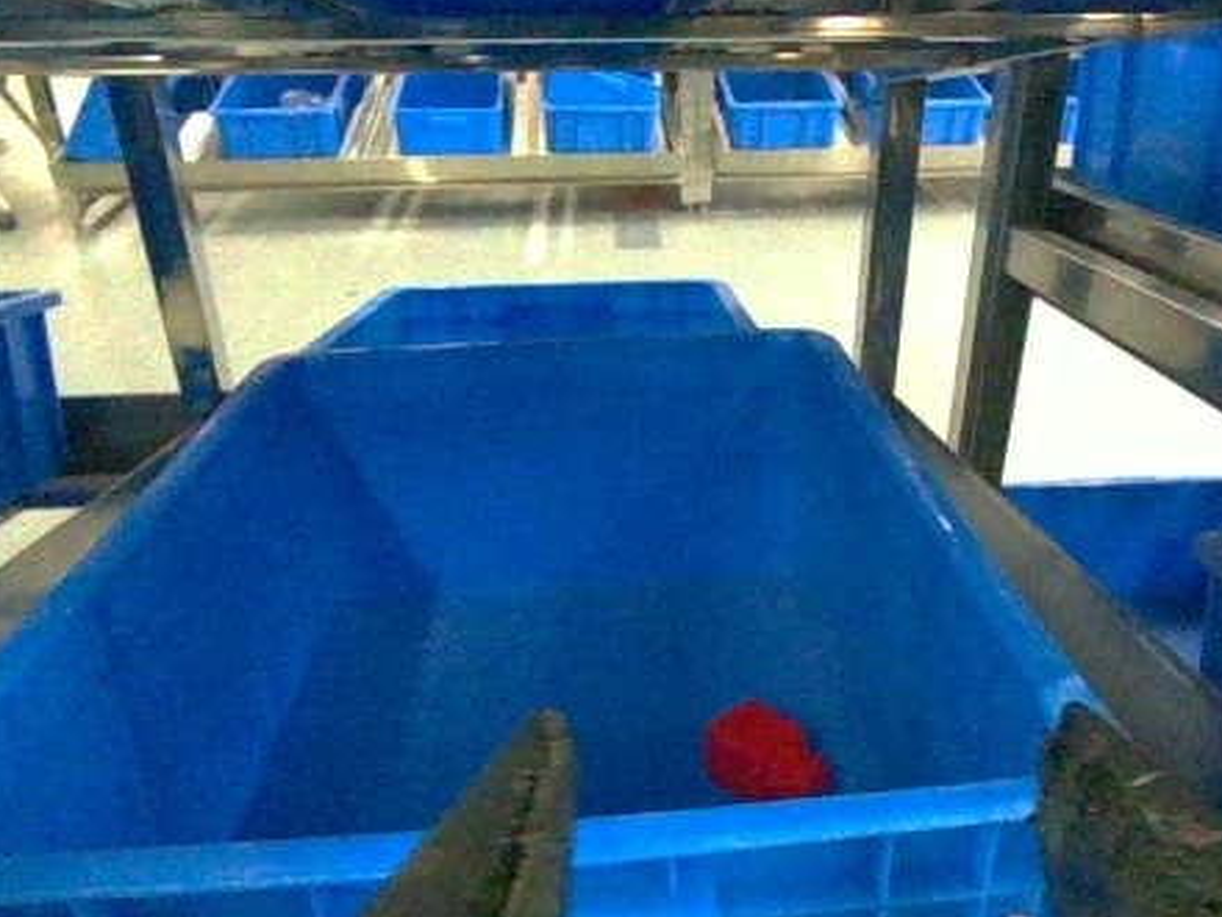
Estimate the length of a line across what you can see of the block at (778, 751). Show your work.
Physical size ≈ 5.5 cm
Edge pixels: (704, 751), (820, 751)
Apparent size = 820 − 704 = 116 px
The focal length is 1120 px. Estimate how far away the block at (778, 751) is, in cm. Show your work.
Distance = focal length × physical size ÷ apparent size = 1120 × 5.5 ÷ 116 = 53.1 cm
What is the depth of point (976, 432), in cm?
107.1
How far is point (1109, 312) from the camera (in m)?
0.856
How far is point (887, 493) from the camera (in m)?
0.489
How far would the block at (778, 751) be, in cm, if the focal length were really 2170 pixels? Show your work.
Distance = focal length × physical size ÷ apparent size = 2170 × 5.5 ÷ 116 = 102.9 cm
